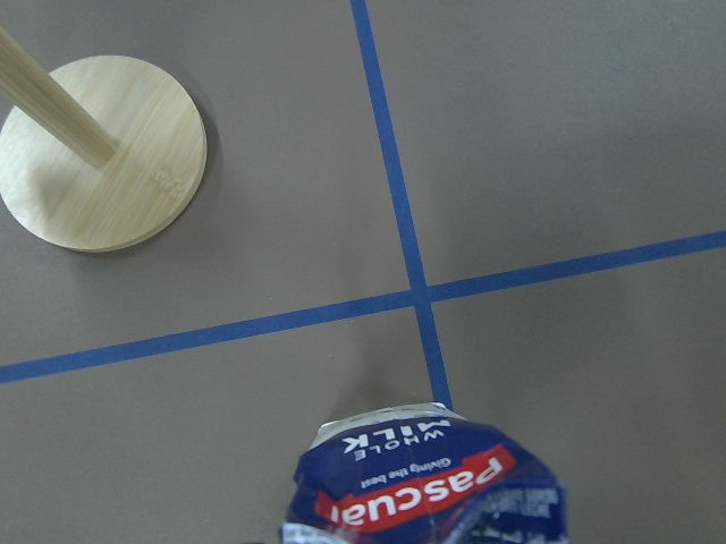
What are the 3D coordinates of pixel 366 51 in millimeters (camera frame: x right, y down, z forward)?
(2, -149, 351)

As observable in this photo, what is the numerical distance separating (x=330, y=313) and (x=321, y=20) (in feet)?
0.650

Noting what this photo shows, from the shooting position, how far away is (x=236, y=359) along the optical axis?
0.312 metres

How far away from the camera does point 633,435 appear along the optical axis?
0.306 meters

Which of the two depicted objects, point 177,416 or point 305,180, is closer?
point 177,416

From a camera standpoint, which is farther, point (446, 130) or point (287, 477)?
point (446, 130)

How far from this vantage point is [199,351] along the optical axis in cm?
31.3

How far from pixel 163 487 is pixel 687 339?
319mm

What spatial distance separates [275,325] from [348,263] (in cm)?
5.8

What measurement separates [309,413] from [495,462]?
175 millimetres

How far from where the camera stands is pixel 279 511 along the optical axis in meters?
0.297

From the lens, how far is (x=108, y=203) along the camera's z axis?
0.318 m

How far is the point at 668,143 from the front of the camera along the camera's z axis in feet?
1.115

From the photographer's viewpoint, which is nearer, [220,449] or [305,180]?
[220,449]

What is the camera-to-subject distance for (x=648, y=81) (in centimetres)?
34.8

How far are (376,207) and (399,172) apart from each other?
0.028 m

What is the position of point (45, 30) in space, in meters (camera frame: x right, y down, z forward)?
(-0.214, -0.165, 0.353)

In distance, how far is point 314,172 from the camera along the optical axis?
33.4 centimetres

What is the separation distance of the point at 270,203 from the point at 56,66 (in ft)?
0.571

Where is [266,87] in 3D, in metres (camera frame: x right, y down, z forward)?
(-0.064, -0.123, 0.346)

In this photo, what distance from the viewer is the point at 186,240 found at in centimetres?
32.6
